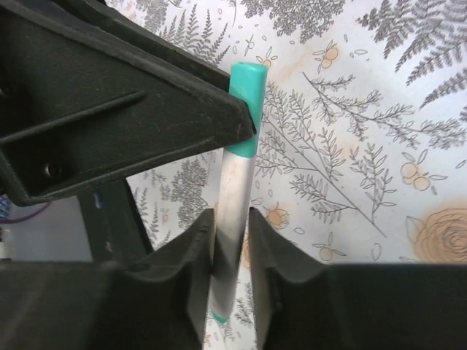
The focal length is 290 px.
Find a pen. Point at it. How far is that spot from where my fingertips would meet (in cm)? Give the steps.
Where the fingertips would meet: at (231, 215), depth: about 14.9 cm
Pen: at (246, 87), depth: about 9.0 cm
Ahead = object depth - fingertip depth = 9.0 - 14.9 = -5.9 cm
Right of the fingertips: about 0.6 cm
Down from the fingertips: about -4.8 cm
Straight-line distance = sqrt(ahead^2 + right^2 + down^2) = sqrt((-5.9)^2 + 0.6^2 + (-4.8)^2) = 7.6 cm
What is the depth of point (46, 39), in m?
0.089
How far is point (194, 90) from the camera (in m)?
0.088
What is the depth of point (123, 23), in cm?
10.5
